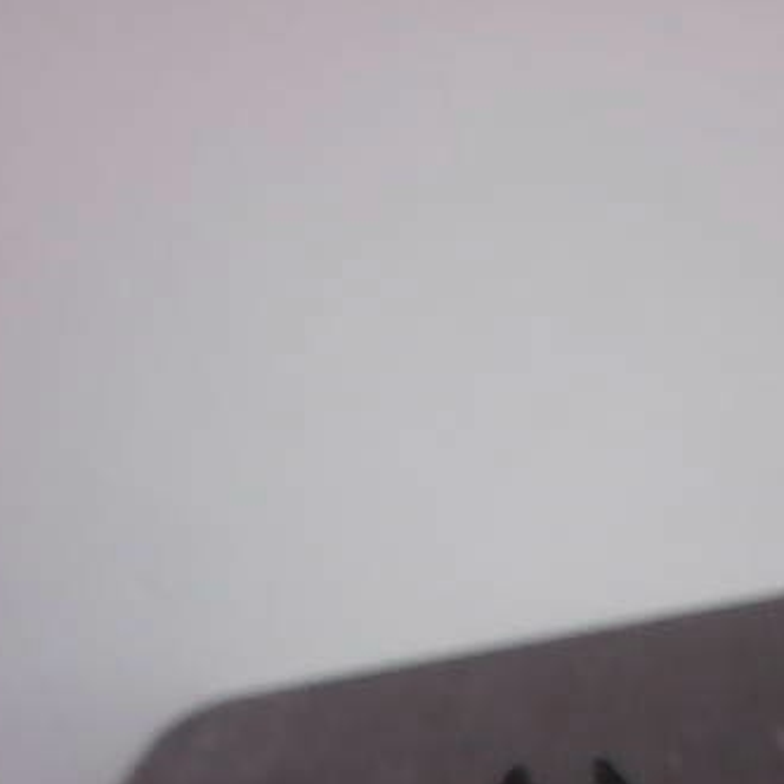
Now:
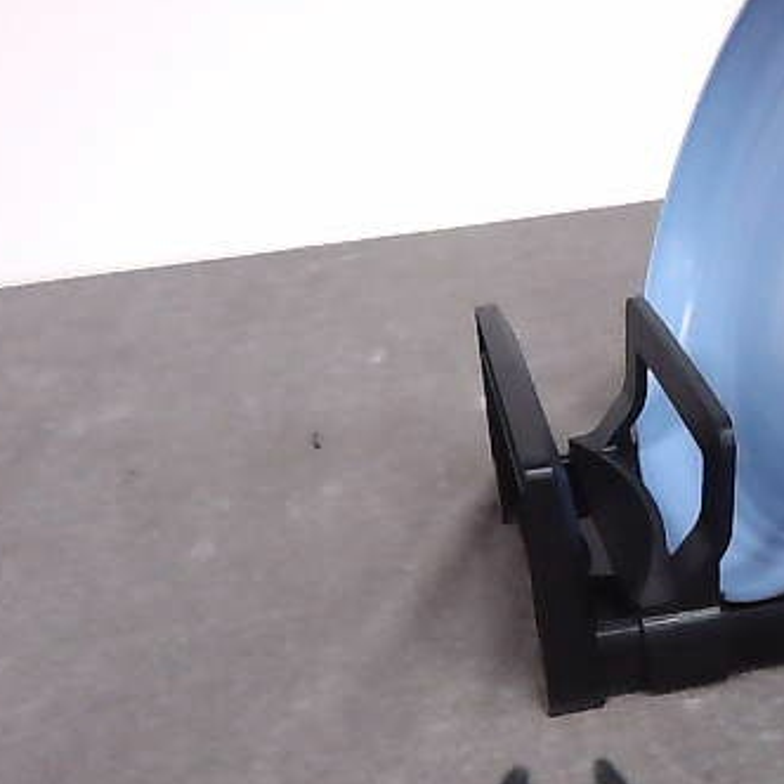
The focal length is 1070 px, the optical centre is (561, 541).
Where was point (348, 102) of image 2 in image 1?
[636, 511]
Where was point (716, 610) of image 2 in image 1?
out of view
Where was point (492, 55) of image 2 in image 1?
[756, 464]
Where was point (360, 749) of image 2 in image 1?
out of view
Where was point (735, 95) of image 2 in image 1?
out of view
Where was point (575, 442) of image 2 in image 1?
out of view
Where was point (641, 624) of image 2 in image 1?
out of view
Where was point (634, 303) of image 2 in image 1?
out of view
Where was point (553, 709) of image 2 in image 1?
out of view
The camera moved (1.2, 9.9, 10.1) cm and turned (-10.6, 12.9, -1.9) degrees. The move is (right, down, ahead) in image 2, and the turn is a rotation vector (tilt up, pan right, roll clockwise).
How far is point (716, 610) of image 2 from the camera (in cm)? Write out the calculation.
In image 1: out of view, so can't triangulate
Estimated depth ≈ 30.0 cm
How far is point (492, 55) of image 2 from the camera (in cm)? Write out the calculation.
In image 1: (756, 464)
Lens distortion: small
Corrected for the turn = (756, 464) rotated by (10.6, -12.9, 1.9) degrees = (520, 265)
Disparity in y = 265 - 55 = 210 px
Pixels from centre = 265 - 541 = -276 px
Depth = (focal length * move down - pixels from centre * move ahead) / disparity = (1070 * 9.9 - (-276) * 10.1) / 210 = (10593 - (-2787.6)) / 210 = 13380.6 / 210 = 63.7 cm
